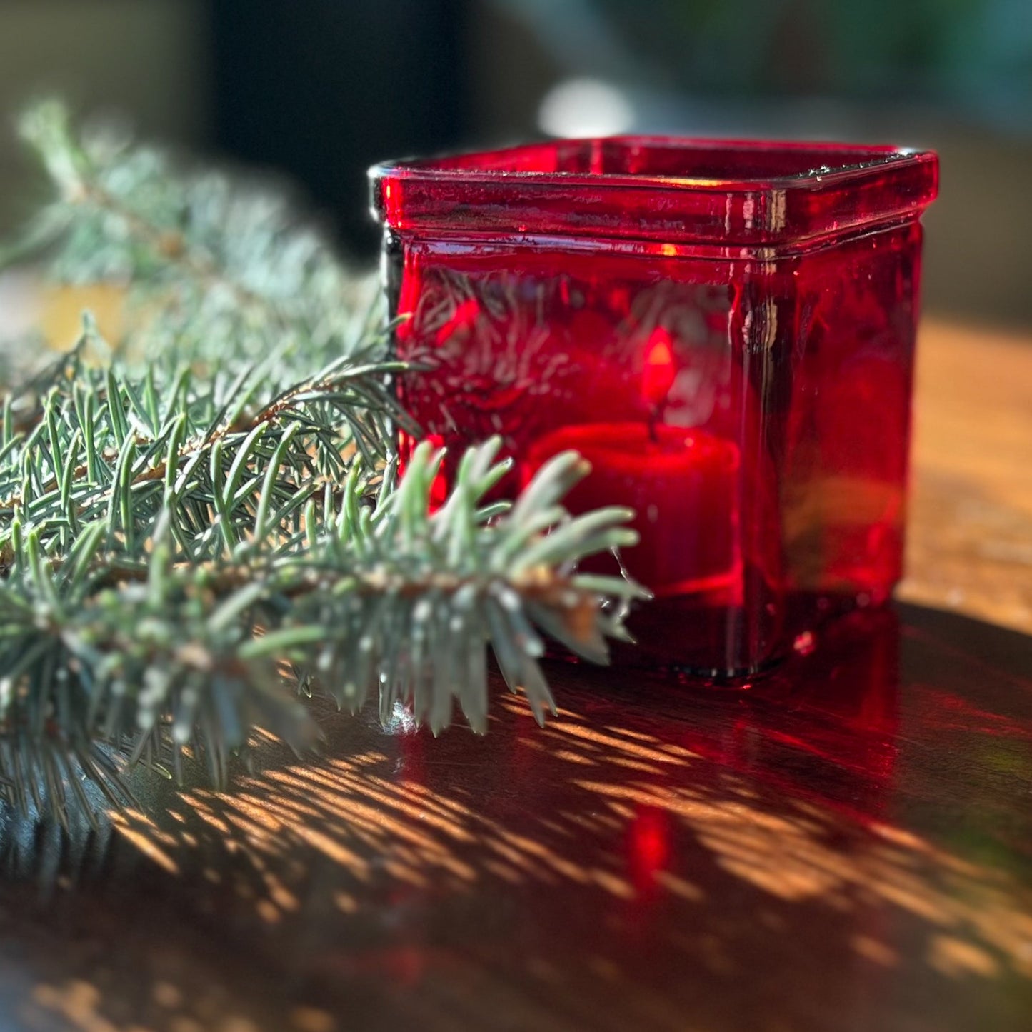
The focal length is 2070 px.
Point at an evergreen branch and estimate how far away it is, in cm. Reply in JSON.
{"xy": [190, 253], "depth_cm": 46.5}
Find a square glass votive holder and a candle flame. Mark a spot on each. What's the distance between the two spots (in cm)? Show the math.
Square glass votive holder: at (680, 361), depth ≈ 31.9 cm
Candle flame: at (658, 366), depth ≈ 32.1 cm
Gap in the image plane ≈ 0.3 cm
Depth gap = 32.1 - 31.9 = 0.2 cm
Straight-line distance = √(gap in the image plane² + depth gap²) = √(0.3² + 0.2²) = 0.4 cm
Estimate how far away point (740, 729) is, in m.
0.31
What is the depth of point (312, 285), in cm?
46.1
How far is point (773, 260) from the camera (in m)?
0.31
